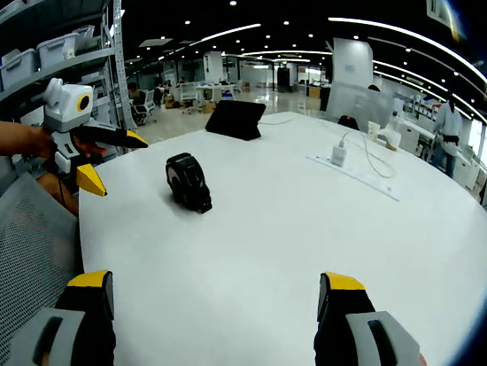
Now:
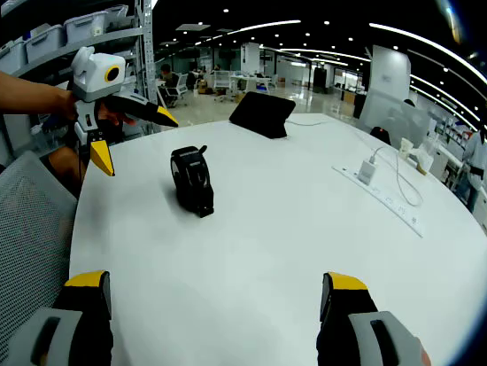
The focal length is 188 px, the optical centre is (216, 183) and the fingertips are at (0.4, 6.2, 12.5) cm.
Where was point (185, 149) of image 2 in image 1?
[180, 155]
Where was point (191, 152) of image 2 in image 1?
[186, 157]
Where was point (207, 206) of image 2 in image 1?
[206, 202]
